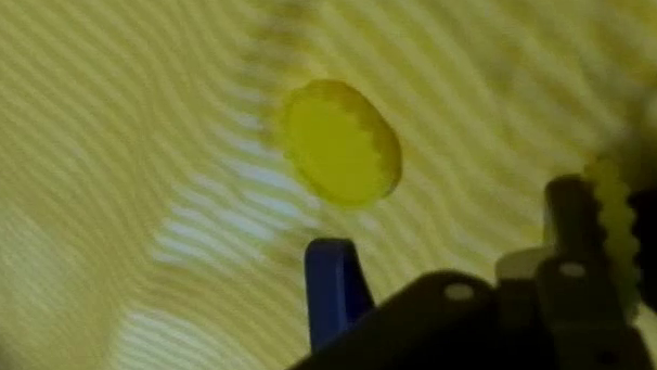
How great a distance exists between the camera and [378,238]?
0.660ft

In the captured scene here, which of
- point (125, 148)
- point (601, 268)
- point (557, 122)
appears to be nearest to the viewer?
point (601, 268)

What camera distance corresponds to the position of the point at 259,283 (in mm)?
248

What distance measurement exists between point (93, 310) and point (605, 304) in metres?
0.251

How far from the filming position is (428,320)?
4.45 inches

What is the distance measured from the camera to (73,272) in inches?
12.58

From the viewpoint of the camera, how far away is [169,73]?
8.72 inches

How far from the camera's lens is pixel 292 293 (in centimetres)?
24.2

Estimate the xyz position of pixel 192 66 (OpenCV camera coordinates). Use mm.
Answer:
(-34, -31, 213)

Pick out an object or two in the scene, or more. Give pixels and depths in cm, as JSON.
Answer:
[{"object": "yellow circle", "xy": [617, 241], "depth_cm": 13.4}]

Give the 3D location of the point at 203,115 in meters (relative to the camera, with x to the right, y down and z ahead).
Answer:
(-0.033, -0.019, 0.221)

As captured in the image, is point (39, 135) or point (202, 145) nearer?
point (202, 145)

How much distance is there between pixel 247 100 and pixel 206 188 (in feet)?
0.132

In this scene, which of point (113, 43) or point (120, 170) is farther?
point (120, 170)

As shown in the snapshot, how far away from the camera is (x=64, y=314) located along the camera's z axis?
342 millimetres

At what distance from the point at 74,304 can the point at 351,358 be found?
0.248m

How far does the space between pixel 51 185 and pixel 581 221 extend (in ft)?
0.681

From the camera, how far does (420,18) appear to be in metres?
0.159
